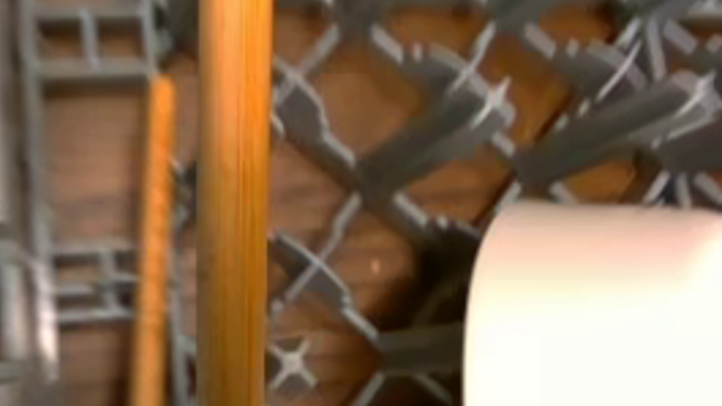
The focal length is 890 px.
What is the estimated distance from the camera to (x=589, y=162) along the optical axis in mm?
261

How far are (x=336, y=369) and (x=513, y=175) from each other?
0.085m

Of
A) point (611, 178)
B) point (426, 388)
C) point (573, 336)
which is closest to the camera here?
point (573, 336)

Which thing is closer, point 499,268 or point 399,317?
point 499,268

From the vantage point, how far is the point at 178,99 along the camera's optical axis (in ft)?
0.846

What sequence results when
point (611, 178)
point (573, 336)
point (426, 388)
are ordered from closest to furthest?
point (573, 336), point (426, 388), point (611, 178)

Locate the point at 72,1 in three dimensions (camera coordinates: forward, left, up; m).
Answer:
(0.257, 0.087, 0.061)

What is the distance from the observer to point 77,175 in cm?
25.2

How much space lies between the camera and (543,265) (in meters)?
0.188

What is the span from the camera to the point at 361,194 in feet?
0.888

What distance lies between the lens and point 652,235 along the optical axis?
0.191 metres

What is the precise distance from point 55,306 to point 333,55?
116mm

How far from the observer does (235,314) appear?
0.284 ft

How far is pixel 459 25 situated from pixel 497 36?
1.3cm

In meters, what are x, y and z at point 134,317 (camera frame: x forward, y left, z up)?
(0.244, 0.064, -0.032)

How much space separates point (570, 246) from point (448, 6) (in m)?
0.132

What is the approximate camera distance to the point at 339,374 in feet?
0.864

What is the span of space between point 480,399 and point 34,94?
5.92 inches

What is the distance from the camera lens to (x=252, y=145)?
85 mm

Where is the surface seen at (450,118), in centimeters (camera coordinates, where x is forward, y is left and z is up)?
(22.5, -2.1, 2.1)

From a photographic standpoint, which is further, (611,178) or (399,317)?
(611,178)

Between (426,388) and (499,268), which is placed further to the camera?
(426,388)

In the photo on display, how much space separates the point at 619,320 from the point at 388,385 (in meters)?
0.101
